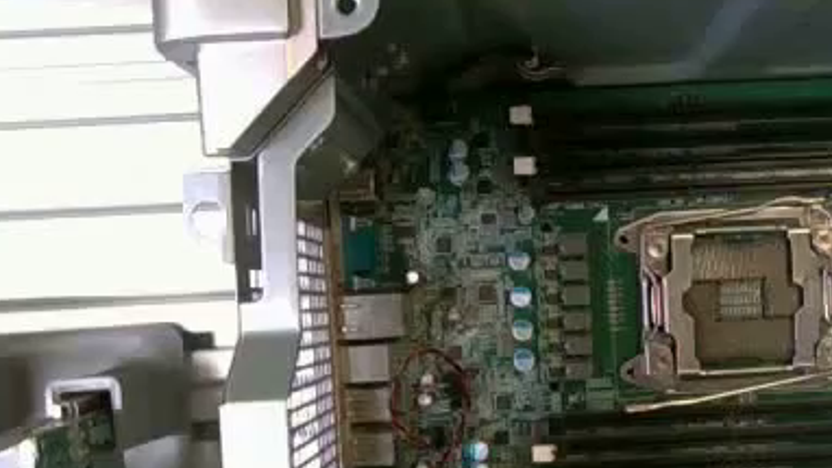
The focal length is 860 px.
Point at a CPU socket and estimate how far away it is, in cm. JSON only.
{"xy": [741, 284], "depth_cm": 35.5}
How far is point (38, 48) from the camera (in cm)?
37.1
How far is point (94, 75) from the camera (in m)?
0.371
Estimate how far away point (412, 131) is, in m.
0.355
